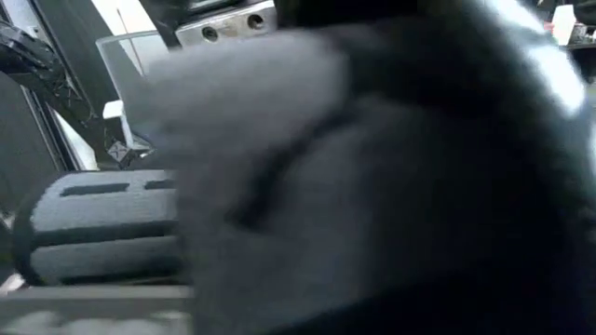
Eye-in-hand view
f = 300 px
### Where along the depth axis is the surface at column 568, row 308, counting from the camera? Answer in cm.
Approx. 3.6 cm.

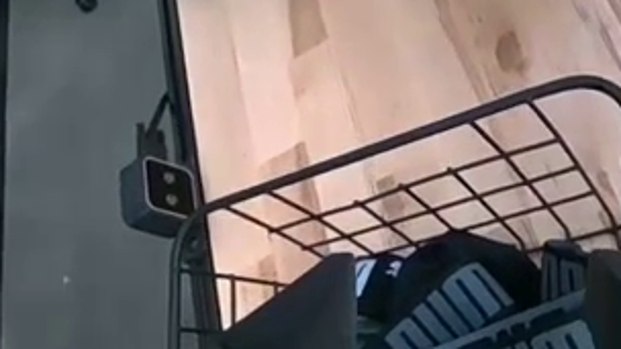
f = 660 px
### Where along the depth axis is the surface at column 568, row 129, counting from the camera? Answer in cm.
Approx. 35.4 cm.

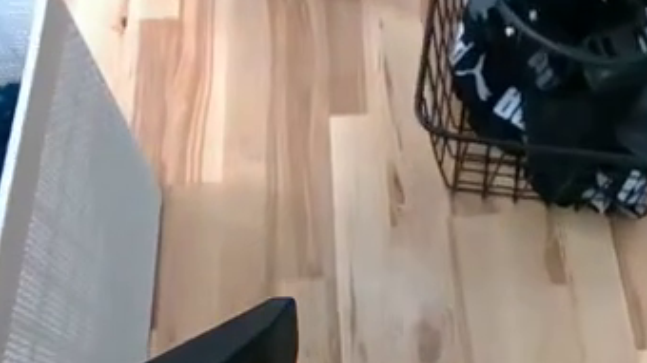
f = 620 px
### Where along the depth axis is the surface at column 269, row 278, counting from the camera? Answer in cm.
Approx. 48.9 cm.

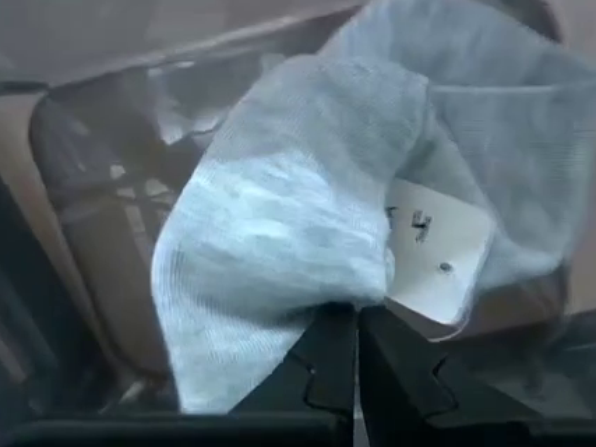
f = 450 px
### Where along the depth axis is the soft white-grey knit cloth at column 320, row 222, counting from the camera? Answer in cm.
Approx. 10.3 cm.

